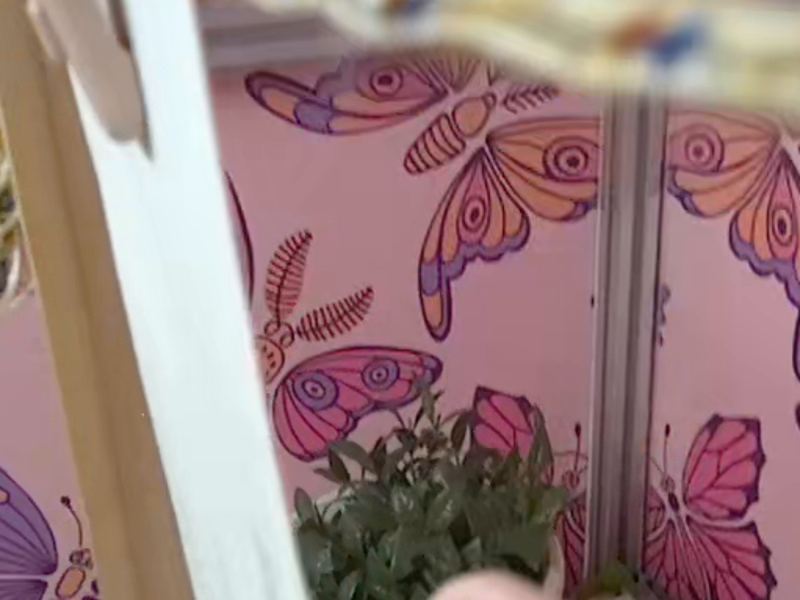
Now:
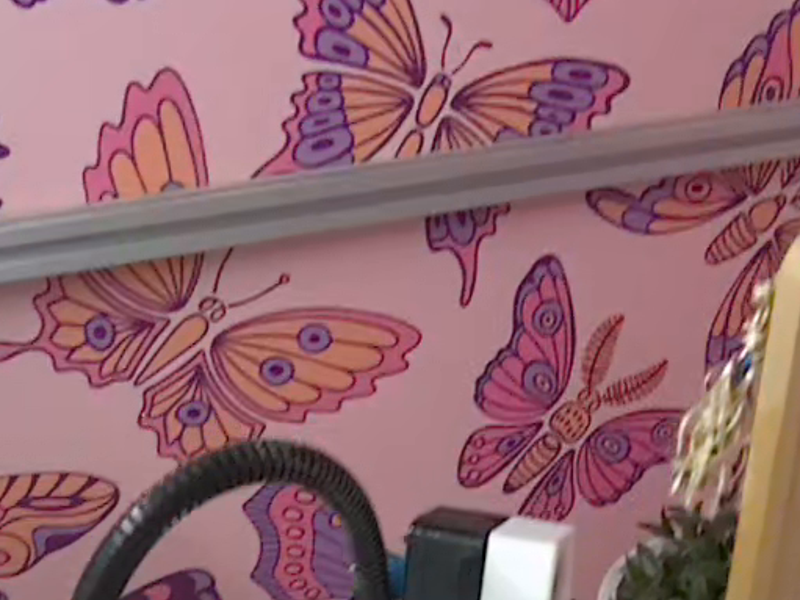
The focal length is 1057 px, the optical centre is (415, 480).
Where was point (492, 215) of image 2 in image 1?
hidden
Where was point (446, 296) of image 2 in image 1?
hidden
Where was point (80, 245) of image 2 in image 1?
out of view
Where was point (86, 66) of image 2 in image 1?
out of view
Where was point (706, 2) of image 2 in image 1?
out of view
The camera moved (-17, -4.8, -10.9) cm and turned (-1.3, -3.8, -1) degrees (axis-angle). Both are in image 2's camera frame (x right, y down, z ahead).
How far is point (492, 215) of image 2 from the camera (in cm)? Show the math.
Match in image 1: hidden, so can't triangulate
Estimated depth ≈ 70.6 cm
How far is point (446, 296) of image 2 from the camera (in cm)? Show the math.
Match in image 1: hidden, so can't triangulate
Estimated depth ≈ 72.0 cm
